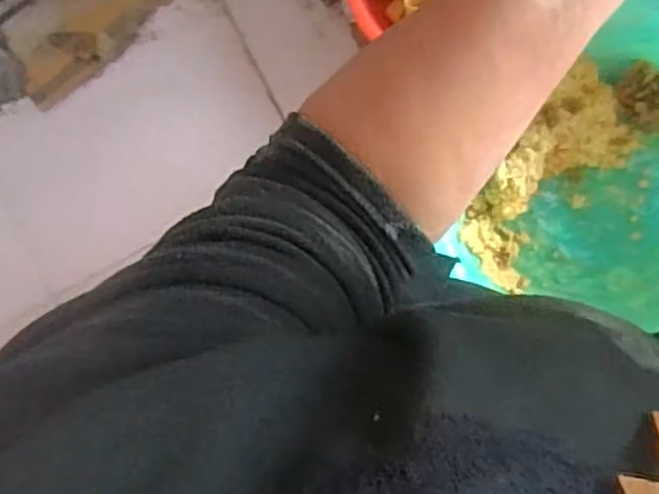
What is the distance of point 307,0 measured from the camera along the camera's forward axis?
51.08 inches

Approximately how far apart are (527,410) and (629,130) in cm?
74.5

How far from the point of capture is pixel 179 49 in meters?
1.38

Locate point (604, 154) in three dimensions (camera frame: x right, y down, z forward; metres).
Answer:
(0.323, -0.112, 0.846)

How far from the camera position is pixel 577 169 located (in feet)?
2.84

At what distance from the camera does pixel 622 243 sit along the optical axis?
0.87 meters

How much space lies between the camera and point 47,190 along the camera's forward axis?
58.07 inches

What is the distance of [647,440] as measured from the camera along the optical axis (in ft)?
0.67

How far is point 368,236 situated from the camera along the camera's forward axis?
0.32 m

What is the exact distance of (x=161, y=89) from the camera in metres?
1.41

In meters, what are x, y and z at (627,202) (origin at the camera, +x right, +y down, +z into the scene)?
(0.352, -0.056, 0.856)

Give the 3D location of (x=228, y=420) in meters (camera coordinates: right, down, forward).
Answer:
(-0.023, 0.038, 0.167)

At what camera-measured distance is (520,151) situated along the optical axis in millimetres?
836

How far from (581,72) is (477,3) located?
56.8 cm

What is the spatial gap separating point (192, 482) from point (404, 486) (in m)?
0.04
